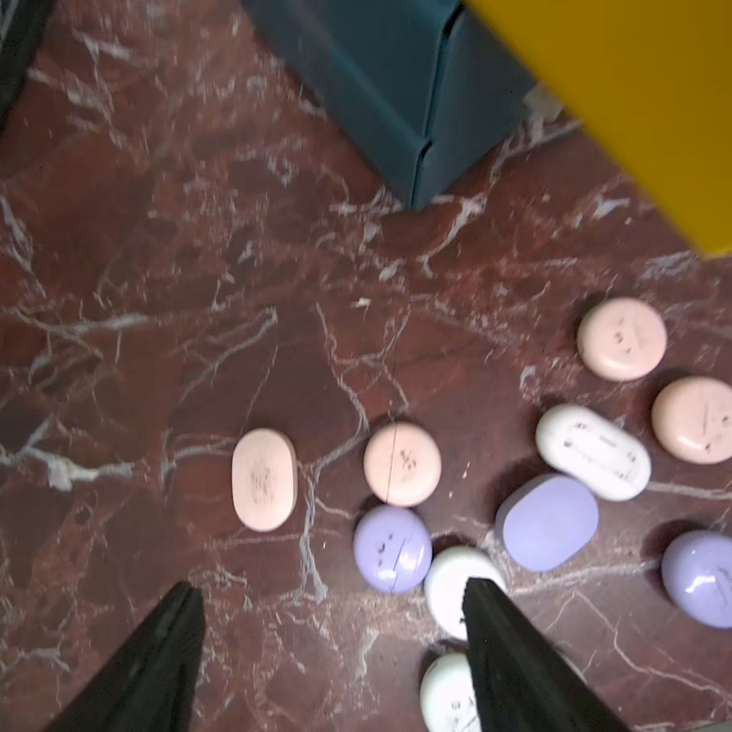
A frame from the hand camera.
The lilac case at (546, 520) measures 2 inches across.
